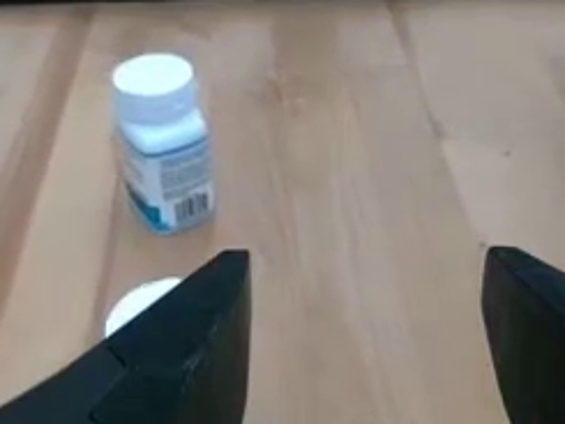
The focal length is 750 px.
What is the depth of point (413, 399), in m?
0.312
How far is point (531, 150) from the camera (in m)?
0.450
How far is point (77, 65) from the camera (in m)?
0.529
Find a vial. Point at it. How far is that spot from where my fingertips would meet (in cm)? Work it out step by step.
Where the fingertips would meet: pixel (367, 277), depth ≈ 10.9 cm
Vial: pixel (160, 118), depth ≈ 36.3 cm
Ahead = object depth − fingertip depth = 36.3 − 10.9 = 25.4 cm
Right of the fingertips ≈ -7.6 cm
Down from the fingertips ≈ -3.4 cm
Straight-line distance = √(ahead² + right² + down²) = √(25.4² + (-7.6)² + (-3.4)²) = 26.7 cm
